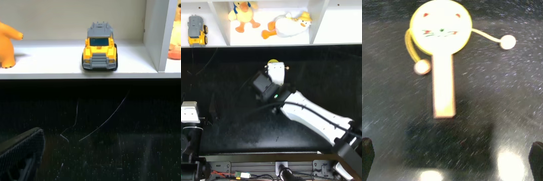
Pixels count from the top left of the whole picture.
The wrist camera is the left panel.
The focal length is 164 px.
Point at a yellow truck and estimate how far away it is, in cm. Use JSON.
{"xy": [99, 46], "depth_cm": 28.0}
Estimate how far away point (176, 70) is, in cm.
29.7
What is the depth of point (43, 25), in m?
0.430
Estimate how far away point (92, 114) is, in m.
0.338
